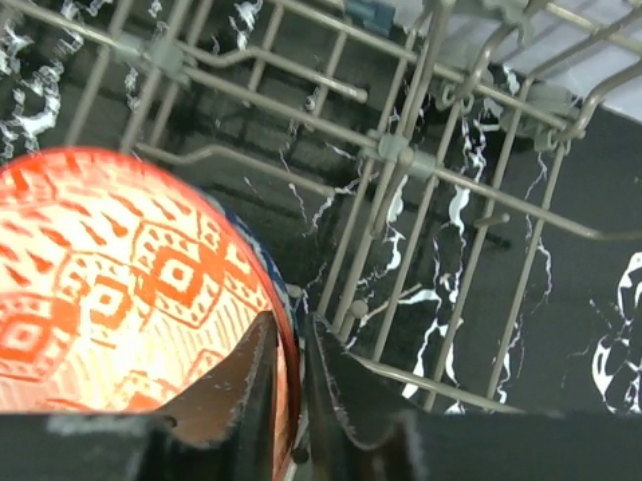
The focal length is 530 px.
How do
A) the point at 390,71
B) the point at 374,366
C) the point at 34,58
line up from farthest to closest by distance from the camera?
the point at 390,71 → the point at 34,58 → the point at 374,366

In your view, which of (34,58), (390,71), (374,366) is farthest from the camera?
(390,71)

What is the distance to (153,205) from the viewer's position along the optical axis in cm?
14.7

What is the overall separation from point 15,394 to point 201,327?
0.199ft

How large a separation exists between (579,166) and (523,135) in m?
0.041

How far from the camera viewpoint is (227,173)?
24.8 cm

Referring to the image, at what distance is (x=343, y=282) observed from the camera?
0.254 meters

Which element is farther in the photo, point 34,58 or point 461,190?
point 461,190

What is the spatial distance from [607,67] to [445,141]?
3.17 inches

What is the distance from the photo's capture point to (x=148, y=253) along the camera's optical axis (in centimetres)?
15.2

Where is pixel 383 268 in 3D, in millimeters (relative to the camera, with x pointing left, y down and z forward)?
(-31, 14, 259)

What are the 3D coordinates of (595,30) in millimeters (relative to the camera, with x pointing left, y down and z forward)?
(-110, -84, 216)

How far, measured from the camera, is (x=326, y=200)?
0.841 feet

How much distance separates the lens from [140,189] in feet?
0.476

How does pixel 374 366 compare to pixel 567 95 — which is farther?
pixel 567 95

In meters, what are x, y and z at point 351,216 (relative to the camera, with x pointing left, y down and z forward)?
(-0.013, -0.011, 0.233)

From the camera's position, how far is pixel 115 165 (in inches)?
5.60

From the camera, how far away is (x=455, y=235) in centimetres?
26.9

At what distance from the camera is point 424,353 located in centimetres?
26.1

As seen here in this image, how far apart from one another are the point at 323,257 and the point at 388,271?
0.108ft

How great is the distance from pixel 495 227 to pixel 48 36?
234 mm

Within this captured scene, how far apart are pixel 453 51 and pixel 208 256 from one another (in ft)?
0.518
